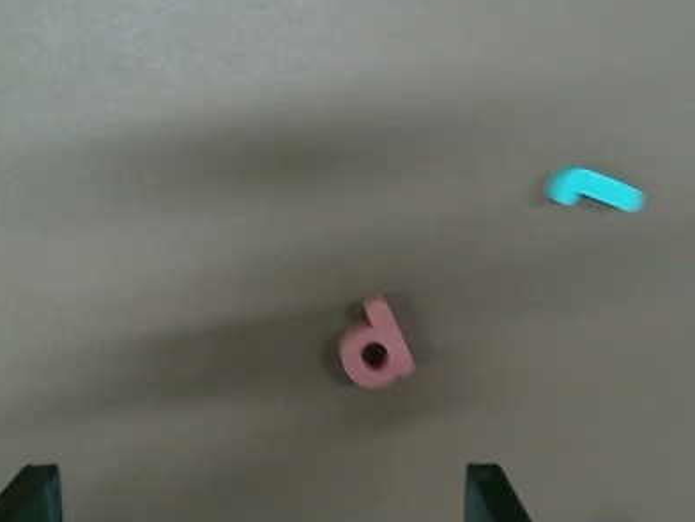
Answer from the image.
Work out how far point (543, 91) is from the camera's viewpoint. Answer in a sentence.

Seen from the camera, point (543, 91) lies at a depth of 0.254 metres.

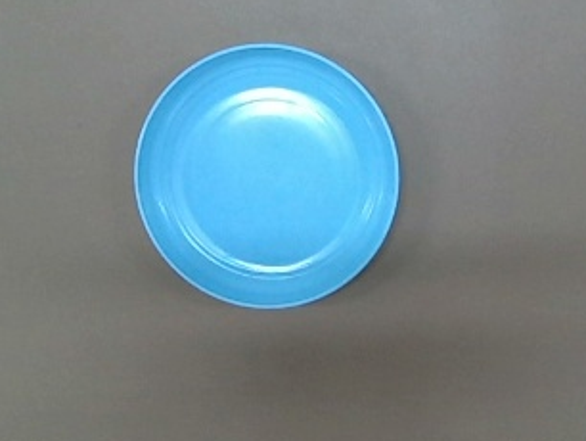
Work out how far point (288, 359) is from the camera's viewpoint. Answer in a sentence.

Seen from the camera, point (288, 359) lies at a depth of 0.599 metres.

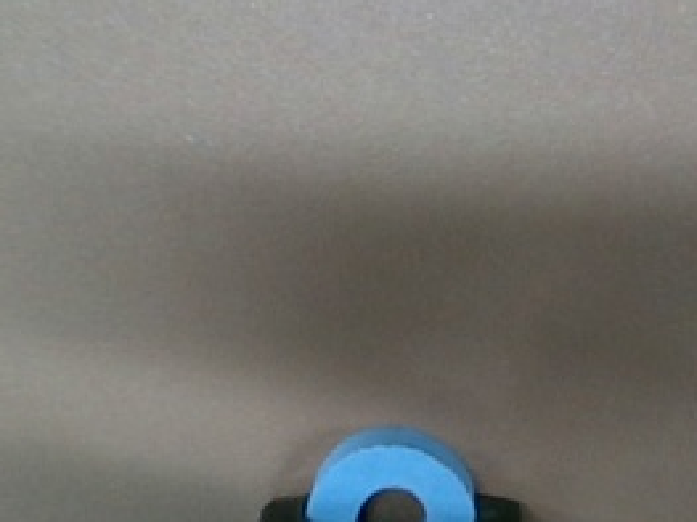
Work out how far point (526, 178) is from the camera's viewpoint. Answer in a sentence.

Seen from the camera, point (526, 178) lies at a depth of 0.147 metres.

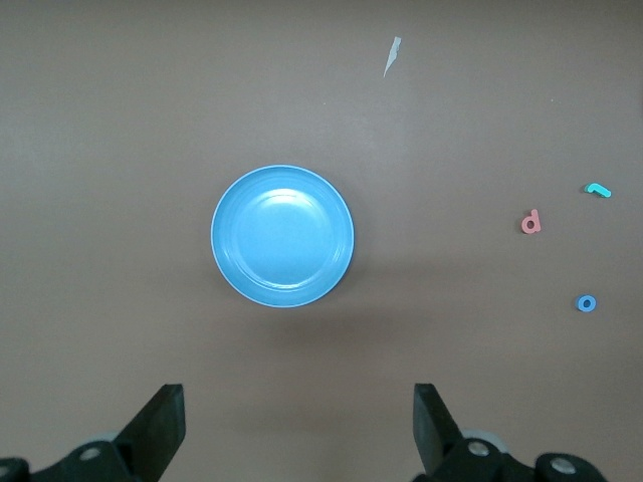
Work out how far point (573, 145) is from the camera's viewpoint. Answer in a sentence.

Seen from the camera, point (573, 145) lies at a depth of 0.532 metres.

